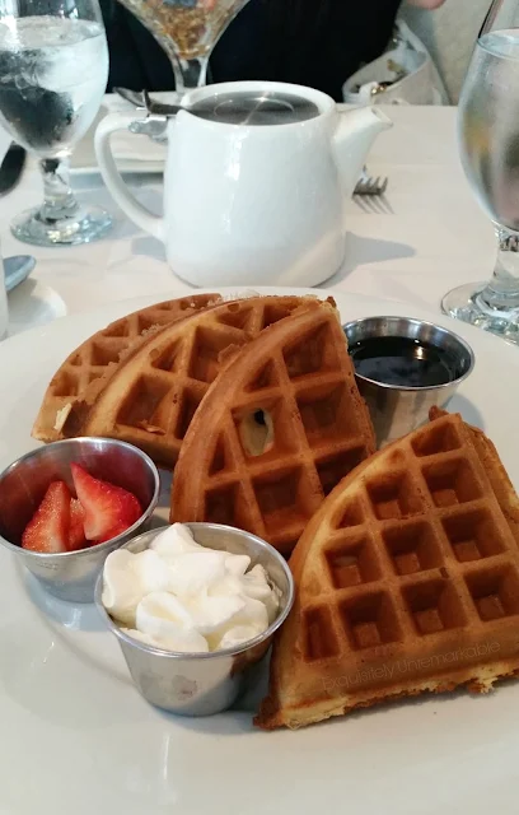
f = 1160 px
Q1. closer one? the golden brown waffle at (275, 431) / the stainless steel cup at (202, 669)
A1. the stainless steel cup

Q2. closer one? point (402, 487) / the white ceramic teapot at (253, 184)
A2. point (402, 487)

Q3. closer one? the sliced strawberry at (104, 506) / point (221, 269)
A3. the sliced strawberry at (104, 506)

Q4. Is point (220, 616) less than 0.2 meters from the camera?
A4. no

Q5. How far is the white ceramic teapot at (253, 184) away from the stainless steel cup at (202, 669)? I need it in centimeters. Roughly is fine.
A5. 27 centimeters

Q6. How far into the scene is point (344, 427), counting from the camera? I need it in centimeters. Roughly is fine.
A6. 49 centimeters

